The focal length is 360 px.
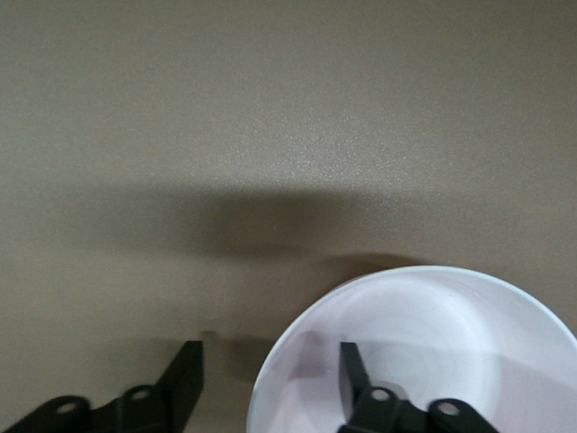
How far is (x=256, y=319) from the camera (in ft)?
0.53

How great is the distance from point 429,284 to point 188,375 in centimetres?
10.3

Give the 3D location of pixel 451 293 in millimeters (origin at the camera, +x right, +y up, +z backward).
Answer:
(67, -32, -147)

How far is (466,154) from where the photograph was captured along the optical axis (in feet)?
0.50

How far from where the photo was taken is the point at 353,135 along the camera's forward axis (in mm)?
153

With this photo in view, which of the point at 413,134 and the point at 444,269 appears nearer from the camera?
the point at 444,269

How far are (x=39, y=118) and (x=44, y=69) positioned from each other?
21 millimetres

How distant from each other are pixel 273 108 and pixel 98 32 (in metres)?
0.08

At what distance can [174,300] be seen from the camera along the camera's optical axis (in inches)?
6.30

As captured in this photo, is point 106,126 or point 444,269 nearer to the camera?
point 444,269

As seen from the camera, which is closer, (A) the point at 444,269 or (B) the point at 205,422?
(A) the point at 444,269

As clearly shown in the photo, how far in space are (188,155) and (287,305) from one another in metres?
0.08

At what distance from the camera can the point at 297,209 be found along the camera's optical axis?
6.15 inches

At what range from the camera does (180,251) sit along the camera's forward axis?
159mm

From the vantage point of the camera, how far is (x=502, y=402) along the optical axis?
0.475ft

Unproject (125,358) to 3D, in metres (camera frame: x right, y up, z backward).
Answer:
(-0.073, -0.064, -0.163)

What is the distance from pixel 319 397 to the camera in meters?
0.16

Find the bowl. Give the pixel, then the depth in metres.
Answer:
(441, 358), 0.151 metres
